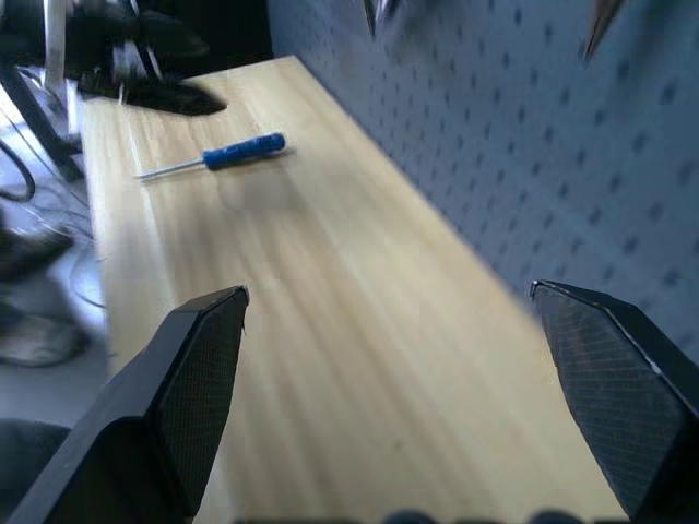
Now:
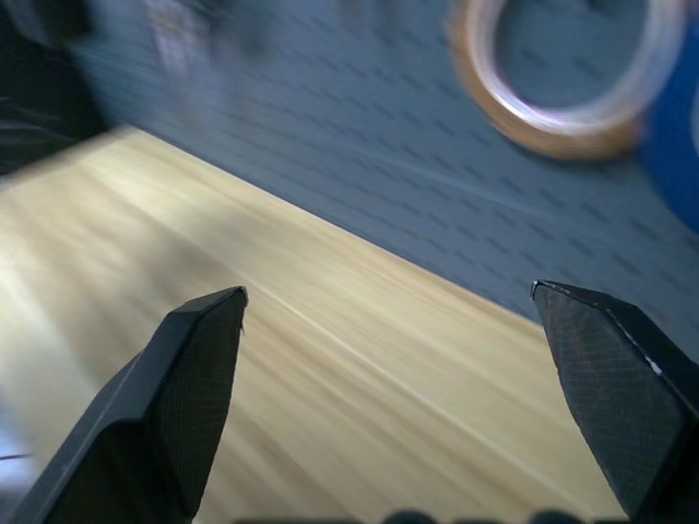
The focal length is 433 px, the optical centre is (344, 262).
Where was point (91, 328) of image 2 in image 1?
[192, 259]
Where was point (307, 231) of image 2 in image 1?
[427, 235]
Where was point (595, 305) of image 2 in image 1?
on the gripper
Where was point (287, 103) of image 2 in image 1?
[457, 93]
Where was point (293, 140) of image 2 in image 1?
[448, 134]
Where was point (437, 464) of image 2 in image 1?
out of view
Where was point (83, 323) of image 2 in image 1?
[187, 251]
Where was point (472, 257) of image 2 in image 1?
hidden
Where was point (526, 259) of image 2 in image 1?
hidden
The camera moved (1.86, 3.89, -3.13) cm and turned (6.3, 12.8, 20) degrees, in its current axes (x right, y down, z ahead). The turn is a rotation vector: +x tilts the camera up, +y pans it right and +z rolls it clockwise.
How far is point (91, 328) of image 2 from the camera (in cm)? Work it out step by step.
Match in image 1: (192, 259)
Lens distortion: small
Without the rotation = (192, 259) rotated by (-6.3, -12.8, -20) degrees = (89, 386)
Shift in y = 386 - 328 = 58 px
Pixels from centre = 386 - 262 = 124 px
Depth = (focal length * move down - pixels from centre * move ahead) / shift = (433 * 3.89 - 124 * (-3.13)) / 58 = (1684.37 - (-388.12)) / 58 = 2072.49 / 58 = 35.7 cm
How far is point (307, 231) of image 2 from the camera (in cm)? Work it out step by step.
Match in image 1: (427, 235)
Lens distortion: small
Without the rotation = (427, 235) rotated by (-6.3, -12.8, -20) degrees = (325, 272)
Shift in y = 272 - 231 = 41 px
Pixels from centre = 272 - 262 = 10 px
Depth = (focal length * move down - pixels from centre * move ahead) / shift = (433 * 3.89 - 10 * (-3.13)) / 41 = (1684.37 - (-31.3)) / 41 = 1715.67 / 41 = 41.8 cm
